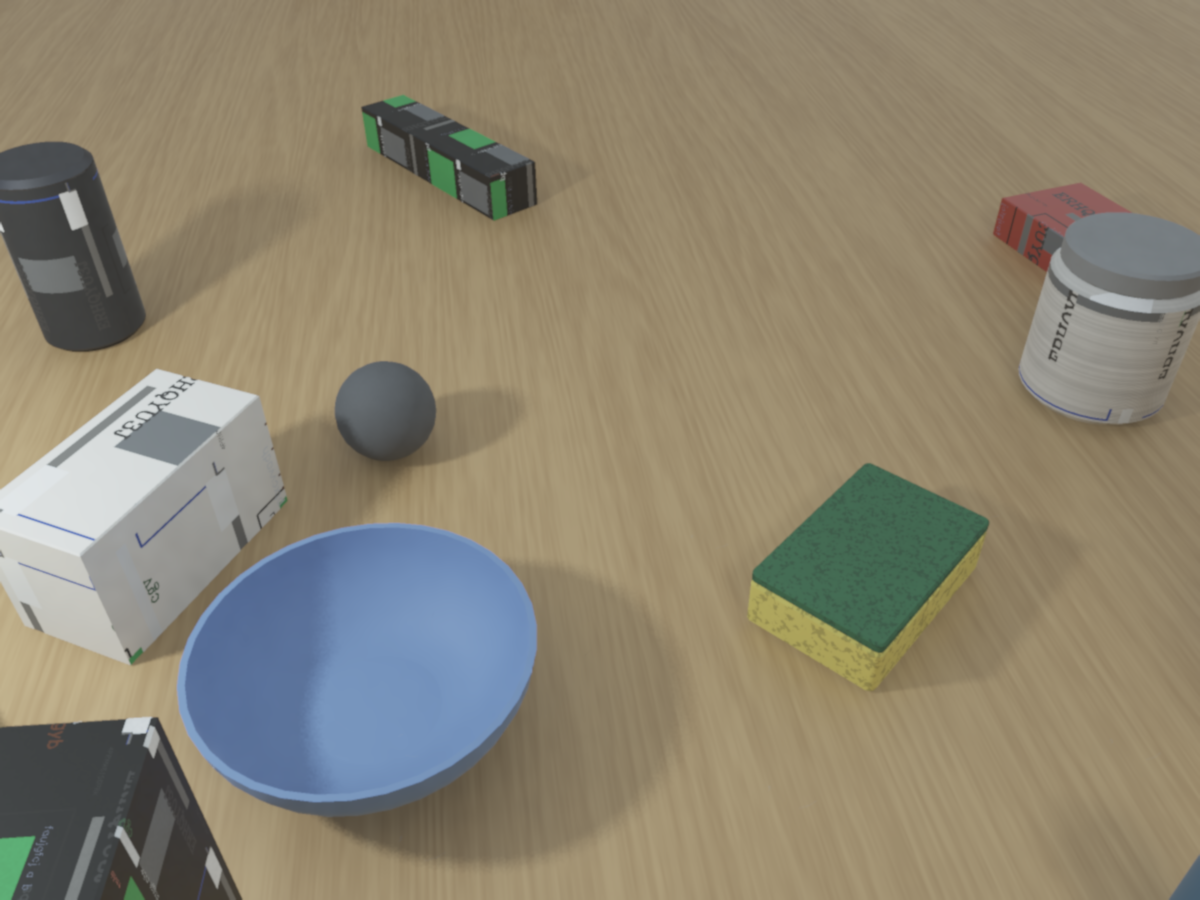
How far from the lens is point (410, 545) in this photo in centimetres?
48.8

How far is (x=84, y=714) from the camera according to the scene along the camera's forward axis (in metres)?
0.461

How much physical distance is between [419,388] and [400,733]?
0.202 metres

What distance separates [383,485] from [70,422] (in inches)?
8.27

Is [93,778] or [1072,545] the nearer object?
[93,778]

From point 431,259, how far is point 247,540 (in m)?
0.311

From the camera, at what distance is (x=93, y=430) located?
502 millimetres

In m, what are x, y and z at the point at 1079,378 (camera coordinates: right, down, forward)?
(0.278, -0.041, 0.597)

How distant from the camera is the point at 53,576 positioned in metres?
0.457

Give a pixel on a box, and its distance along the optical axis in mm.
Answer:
[451,156], 835 mm

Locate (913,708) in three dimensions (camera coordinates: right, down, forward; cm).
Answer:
(14.0, 11.5, 45.9)

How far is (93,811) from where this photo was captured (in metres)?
0.211

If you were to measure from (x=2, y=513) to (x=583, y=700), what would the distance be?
0.271 metres

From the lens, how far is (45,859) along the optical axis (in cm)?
20.3

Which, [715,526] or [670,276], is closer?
[715,526]

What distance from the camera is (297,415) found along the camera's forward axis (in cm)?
63.1

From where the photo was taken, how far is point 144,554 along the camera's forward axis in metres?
0.472

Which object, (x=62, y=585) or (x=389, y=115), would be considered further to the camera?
(x=389, y=115)

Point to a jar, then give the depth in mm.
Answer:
(1114, 318), 566 mm
